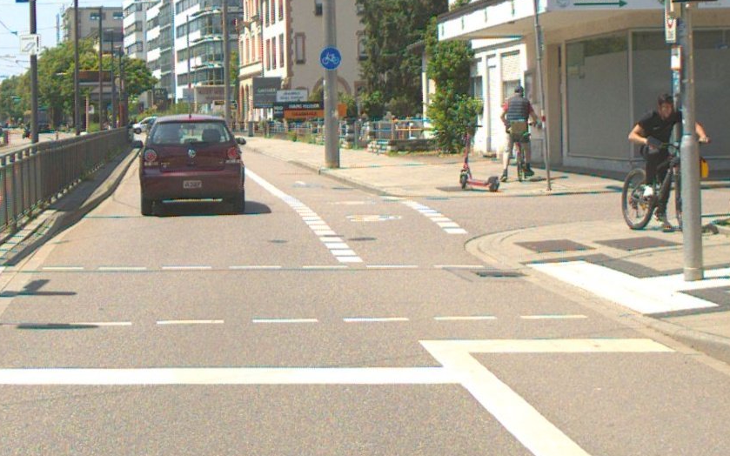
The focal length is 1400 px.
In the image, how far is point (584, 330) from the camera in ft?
34.4

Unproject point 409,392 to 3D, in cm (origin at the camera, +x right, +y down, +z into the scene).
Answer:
(24, 88, 809)

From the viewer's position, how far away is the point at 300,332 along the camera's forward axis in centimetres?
1018

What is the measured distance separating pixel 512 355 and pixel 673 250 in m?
5.94

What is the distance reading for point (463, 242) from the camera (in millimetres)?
17119

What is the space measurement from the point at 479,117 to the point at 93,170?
12.0m

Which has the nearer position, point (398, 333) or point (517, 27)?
point (398, 333)

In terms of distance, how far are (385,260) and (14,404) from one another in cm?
813

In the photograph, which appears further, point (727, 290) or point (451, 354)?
point (727, 290)

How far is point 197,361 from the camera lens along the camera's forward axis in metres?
8.95

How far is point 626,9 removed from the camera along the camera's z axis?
25.9 meters

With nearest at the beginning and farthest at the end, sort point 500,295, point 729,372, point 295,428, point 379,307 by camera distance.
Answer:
point 295,428
point 729,372
point 379,307
point 500,295

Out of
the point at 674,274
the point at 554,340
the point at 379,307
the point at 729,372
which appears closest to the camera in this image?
the point at 729,372

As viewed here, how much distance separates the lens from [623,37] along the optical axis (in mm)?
34136

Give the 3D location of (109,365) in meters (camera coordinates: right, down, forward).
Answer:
(-1.60, 0.83, 8.78)

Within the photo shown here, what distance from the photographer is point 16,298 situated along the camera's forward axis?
11738mm

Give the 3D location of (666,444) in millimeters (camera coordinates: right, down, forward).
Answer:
(1423, 975, 6986)

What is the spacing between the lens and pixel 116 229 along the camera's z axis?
63.1 feet

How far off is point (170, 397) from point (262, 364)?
3.70 ft

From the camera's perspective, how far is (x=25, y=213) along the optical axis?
718 inches

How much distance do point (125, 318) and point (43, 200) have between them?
998cm

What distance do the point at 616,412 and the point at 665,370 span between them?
134 cm
